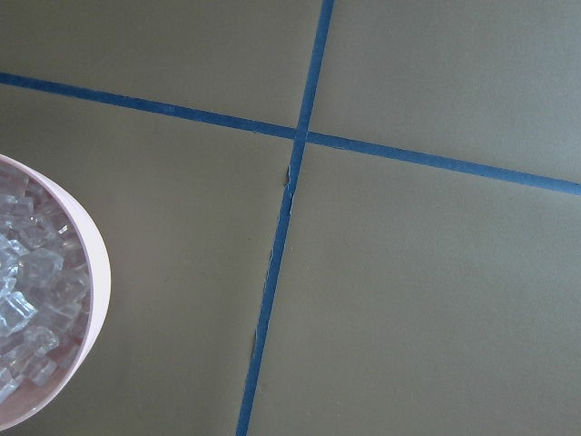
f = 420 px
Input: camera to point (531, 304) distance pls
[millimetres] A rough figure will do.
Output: 377
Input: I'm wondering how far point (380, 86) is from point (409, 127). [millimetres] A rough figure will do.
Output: 45
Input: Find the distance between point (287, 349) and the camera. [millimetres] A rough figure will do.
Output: 381
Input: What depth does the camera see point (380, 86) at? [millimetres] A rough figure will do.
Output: 376
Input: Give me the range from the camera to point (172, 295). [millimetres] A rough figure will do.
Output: 382
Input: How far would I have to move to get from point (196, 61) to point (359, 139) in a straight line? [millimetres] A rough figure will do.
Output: 163
